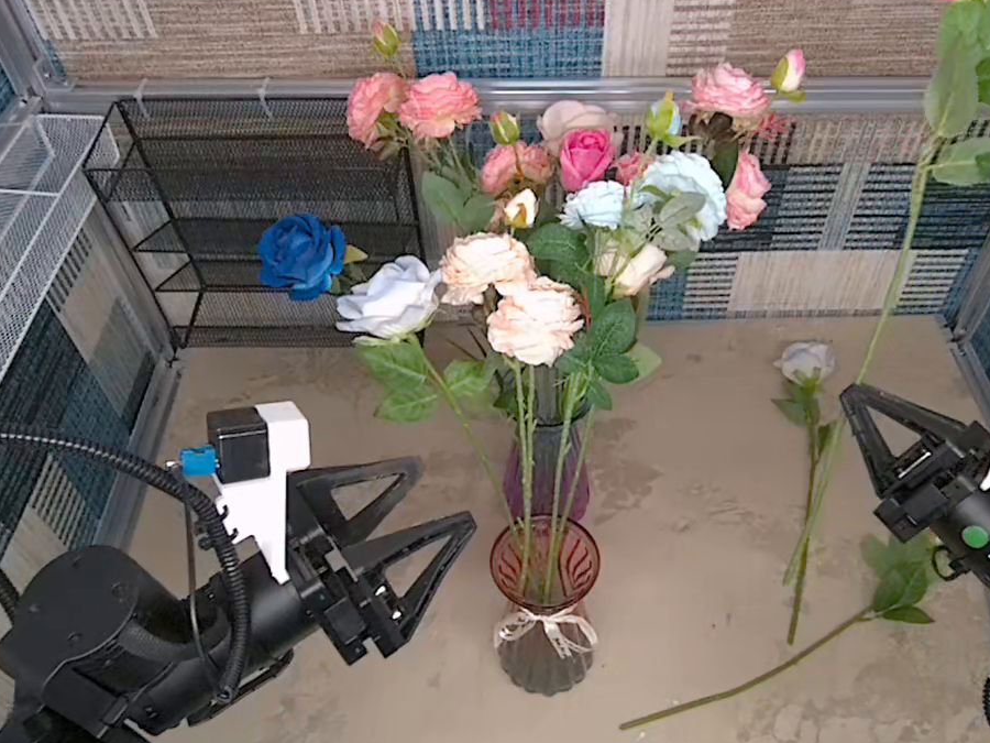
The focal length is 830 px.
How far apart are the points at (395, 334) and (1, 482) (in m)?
0.532
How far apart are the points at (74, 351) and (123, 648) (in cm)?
78.4
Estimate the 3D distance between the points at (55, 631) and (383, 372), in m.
0.346
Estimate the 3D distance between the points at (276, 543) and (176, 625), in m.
0.062
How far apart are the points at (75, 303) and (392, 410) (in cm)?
59.2
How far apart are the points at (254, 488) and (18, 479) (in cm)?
63.4
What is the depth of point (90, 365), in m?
1.071
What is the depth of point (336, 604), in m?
0.442
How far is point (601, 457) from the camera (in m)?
1.092
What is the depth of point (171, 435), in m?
1.118
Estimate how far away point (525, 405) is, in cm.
71.0
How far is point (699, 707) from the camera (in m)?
0.885
